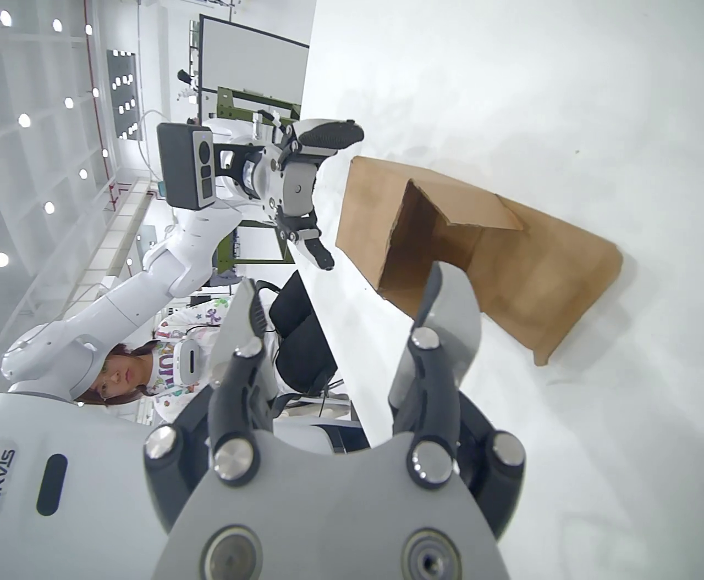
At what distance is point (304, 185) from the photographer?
0.27m

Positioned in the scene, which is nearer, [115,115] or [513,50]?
[513,50]

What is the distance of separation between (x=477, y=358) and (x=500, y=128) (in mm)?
177

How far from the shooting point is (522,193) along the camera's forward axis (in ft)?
0.55

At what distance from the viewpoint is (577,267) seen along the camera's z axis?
0.456ft

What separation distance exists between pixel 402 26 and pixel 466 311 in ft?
1.08

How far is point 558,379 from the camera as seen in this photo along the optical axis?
154 millimetres

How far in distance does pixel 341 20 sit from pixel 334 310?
46.3cm

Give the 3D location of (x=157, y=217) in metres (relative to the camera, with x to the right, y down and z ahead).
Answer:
(-4.388, -1.455, 6.052)

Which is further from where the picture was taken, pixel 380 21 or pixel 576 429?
pixel 380 21

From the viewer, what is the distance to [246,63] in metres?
1.31

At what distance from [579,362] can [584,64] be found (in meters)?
0.17

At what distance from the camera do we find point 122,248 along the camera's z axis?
222.66 inches

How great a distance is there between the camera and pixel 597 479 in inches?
5.21

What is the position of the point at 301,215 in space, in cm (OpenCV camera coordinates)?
(-4.6, -6.9, 28.6)

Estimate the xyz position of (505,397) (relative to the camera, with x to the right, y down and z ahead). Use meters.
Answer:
(0.122, 0.089, 0.188)

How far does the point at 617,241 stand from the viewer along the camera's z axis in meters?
0.12

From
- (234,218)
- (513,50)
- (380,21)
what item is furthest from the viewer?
(234,218)

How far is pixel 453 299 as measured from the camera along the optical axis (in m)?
0.09

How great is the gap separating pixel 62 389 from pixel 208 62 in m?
1.61

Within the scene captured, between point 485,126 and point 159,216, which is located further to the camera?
point 159,216

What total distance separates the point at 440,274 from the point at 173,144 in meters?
0.22

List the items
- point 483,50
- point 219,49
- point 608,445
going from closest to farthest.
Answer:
point 608,445, point 483,50, point 219,49
